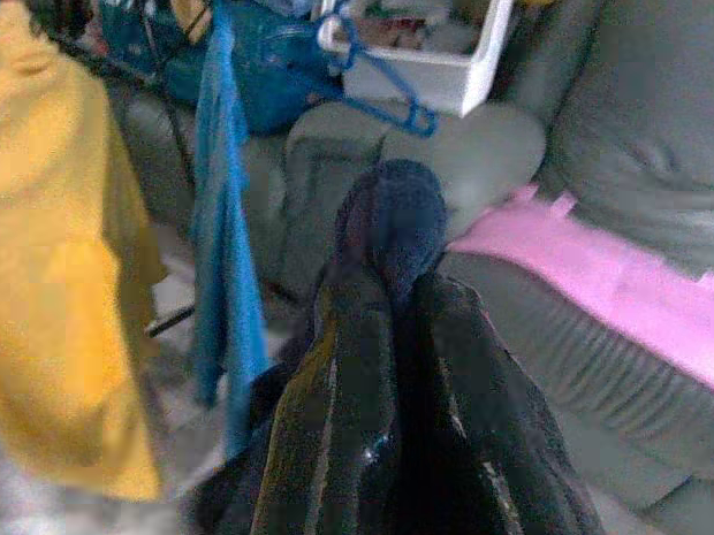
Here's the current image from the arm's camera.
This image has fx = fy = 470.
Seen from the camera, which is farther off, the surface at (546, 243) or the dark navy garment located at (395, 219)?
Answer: Farther: the surface at (546, 243)
